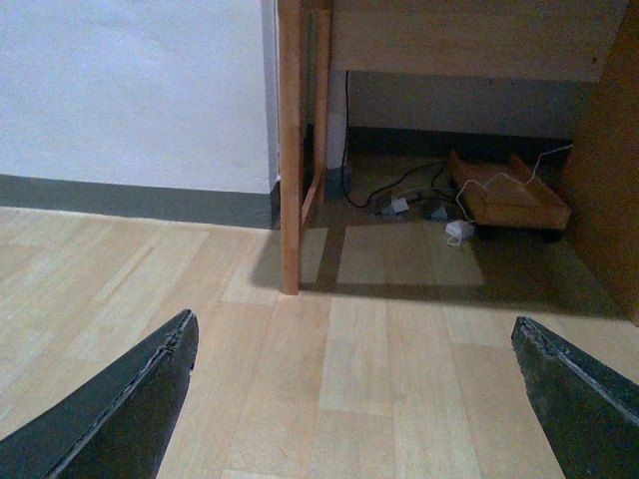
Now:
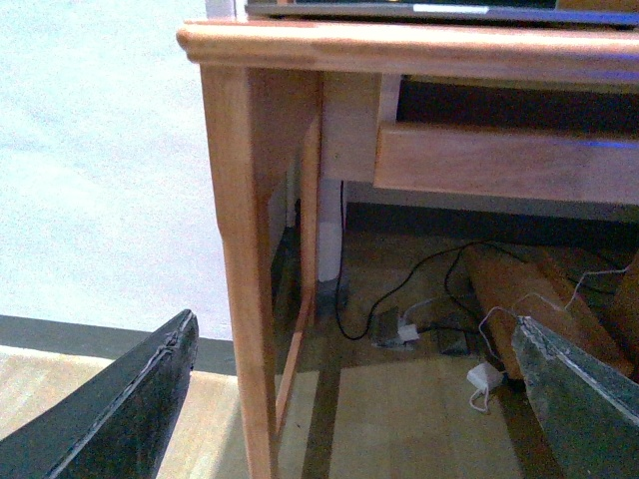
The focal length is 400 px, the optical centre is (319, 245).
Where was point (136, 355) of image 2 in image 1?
on the gripper
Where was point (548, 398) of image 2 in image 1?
on the gripper
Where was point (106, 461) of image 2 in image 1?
on the gripper
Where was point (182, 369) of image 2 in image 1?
on the gripper
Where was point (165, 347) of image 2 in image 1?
on the gripper
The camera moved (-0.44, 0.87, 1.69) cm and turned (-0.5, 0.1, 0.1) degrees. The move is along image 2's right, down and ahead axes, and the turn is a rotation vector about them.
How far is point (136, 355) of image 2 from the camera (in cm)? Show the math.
Same point in image 1: it moves with the camera, so can't triangulate
Depth by eye ≈ 7.9 cm
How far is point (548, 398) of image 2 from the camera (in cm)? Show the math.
Same point in image 1: it moves with the camera, so can't triangulate
Depth by eye ≈ 8.7 cm
